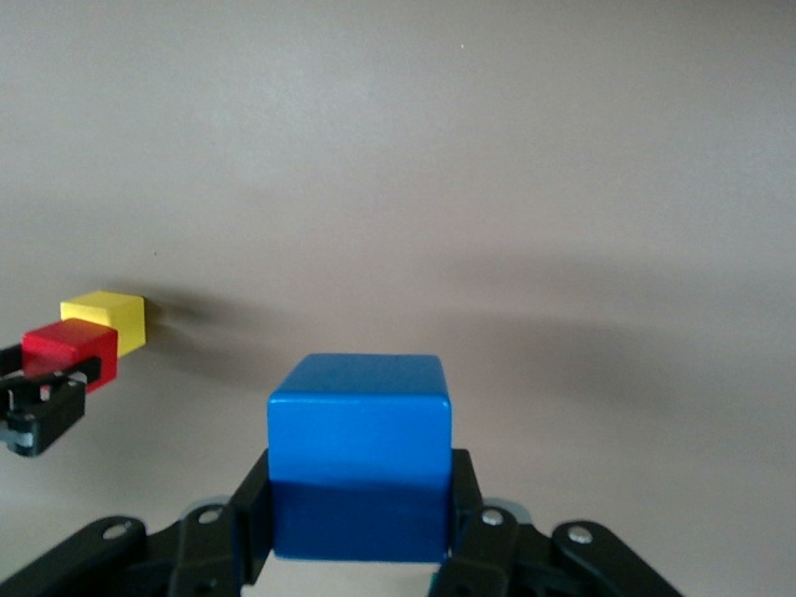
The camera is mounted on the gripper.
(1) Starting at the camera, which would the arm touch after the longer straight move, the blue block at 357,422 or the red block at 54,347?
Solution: the red block
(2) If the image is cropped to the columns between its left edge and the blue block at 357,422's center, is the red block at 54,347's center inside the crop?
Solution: yes
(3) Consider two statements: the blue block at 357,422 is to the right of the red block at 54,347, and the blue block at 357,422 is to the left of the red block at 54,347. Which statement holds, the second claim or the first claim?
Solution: the first claim
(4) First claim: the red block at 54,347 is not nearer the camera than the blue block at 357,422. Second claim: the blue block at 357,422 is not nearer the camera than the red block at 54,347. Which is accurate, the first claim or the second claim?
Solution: the first claim
